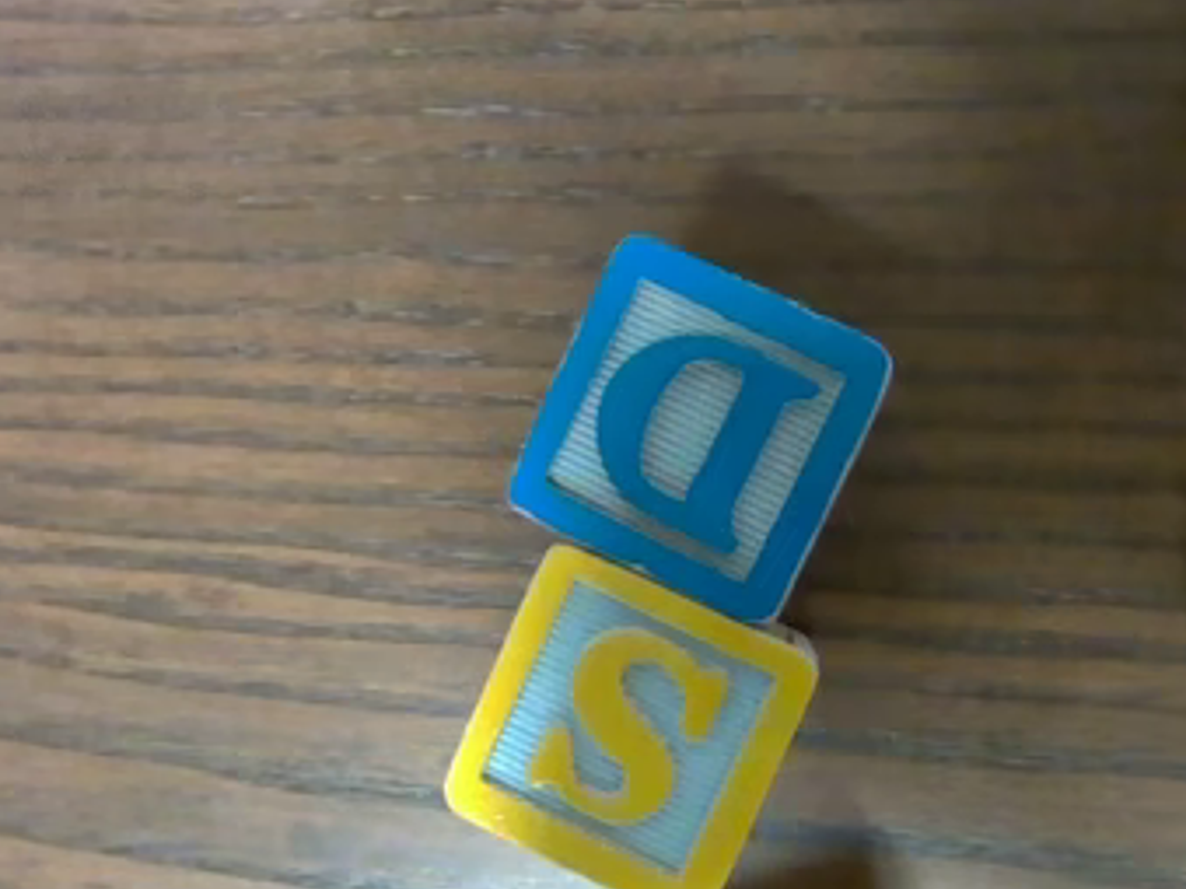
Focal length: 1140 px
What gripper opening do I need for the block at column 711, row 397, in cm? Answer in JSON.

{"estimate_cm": 2.9}

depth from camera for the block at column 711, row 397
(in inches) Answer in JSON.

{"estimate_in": 4.4}

